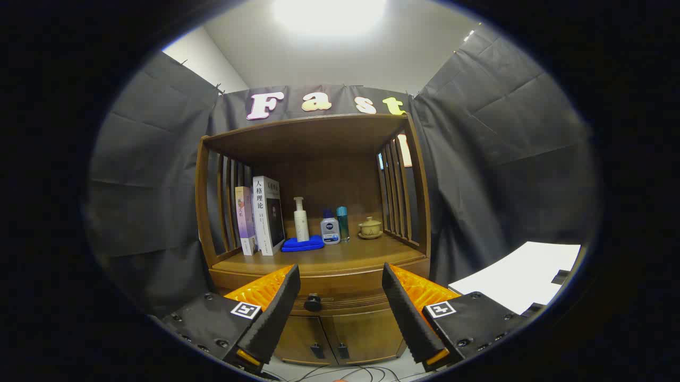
Query: Which object has the greater depth, the tall white book located at 267,215 or point 467,207?
Result: point 467,207
Query: Need to know if the small grey bottle located at 330,229 is further from the camera than the square black-and-white coded marker located at 245,310. Yes or no?
Result: yes
Query: Is the distance from the camera to point 319,312 smaller than the distance from the camera to the slim lilac book located at 244,218? Yes or no?
Result: yes
Query: Compute the depth of point 202,220 in camera coordinates. Use cm. No need to be exact. Spell it out.
Result: thirty-two centimetres
Query: How far into the scene is point 339,79, counting from the camera (cm)? No need to be exact. Spell it out.
Result: one hundred seventy-one centimetres
Query: How far does point 423,130 lie from the point of view of this shot (cm)? No need to be exact. Spell it out.
Result: one hundred thirty-seven centimetres
Query: Which is nearer in depth, point 350,109 or point 421,178?
Result: point 421,178
Query: Can you estimate how far the square black-and-white coded marker located at 245,310 is from the small grey bottle located at 330,229 (cm)? No need to be exact. Spell it out.
Result: fifty-three centimetres
